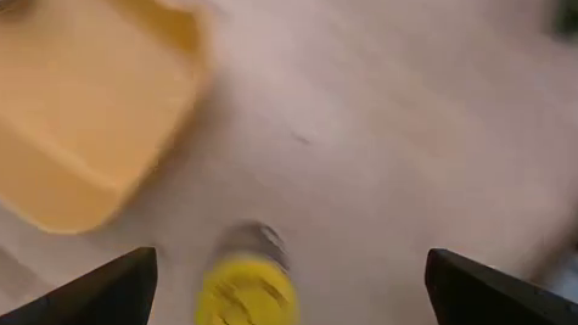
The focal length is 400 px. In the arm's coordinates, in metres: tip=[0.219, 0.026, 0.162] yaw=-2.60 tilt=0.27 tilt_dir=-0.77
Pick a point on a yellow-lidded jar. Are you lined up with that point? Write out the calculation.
Yellow-lidded jar: pixel (246, 308)
Going straight down, the gripper lands at: (287, 195)
Offset right in the image ≈ -0.019 m
Offset up in the image ≈ -0.041 m
Image right, in the arm's axes = (cos(yaw), sin(yaw)) = (cos(-2.60), sin(-2.60)) = (-0.857, -0.516)
Image up, in the arm's axes = (-sin(yaw), cos(yaw)) = (0.516, -0.857)
Move = offset right × image right + offset up × image up = -0.019 × (-0.857, -0.516) + (-0.041) × (0.516, -0.857) = (-0.005, 0.045) m
New position = tip + move = (0.219, 0.026) + (-0.005, 0.045) = (0.214, 0.071) m
Length of the move = √((-0.005)² + 0.045²) = 0.045 m
Lined up (within 0.02 m)? 0.045 ≥ 0.02, so no
